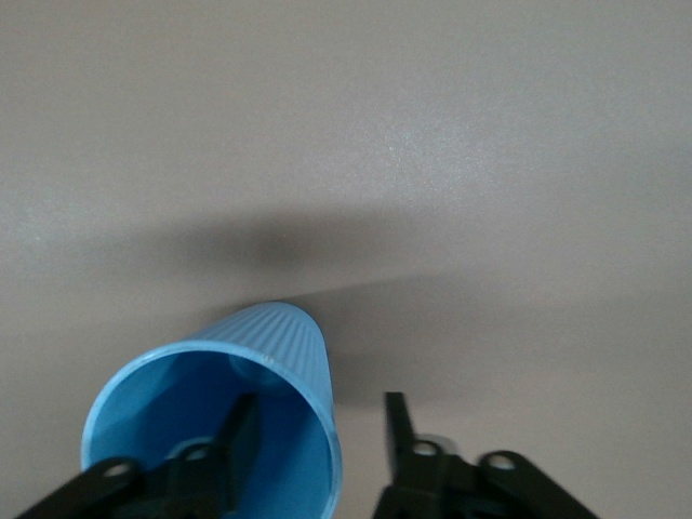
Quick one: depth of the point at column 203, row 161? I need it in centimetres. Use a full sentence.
The distance between the lens and the point at column 203, row 161 is 22.1 centimetres.
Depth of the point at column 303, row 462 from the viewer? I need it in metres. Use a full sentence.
The range from the camera to the point at column 303, row 462 is 0.179 metres.
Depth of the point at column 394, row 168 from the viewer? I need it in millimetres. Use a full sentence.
The camera sees the point at column 394, row 168 at a depth of 218 millimetres.
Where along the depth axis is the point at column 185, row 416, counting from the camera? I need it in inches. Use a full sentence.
The point at column 185, row 416 sits 7.3 inches from the camera.
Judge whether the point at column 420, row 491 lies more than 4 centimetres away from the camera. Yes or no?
Yes
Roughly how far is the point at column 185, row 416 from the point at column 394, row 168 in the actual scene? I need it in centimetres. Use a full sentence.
Taking depth into account, the point at column 185, row 416 and the point at column 394, row 168 are 15.6 centimetres apart.
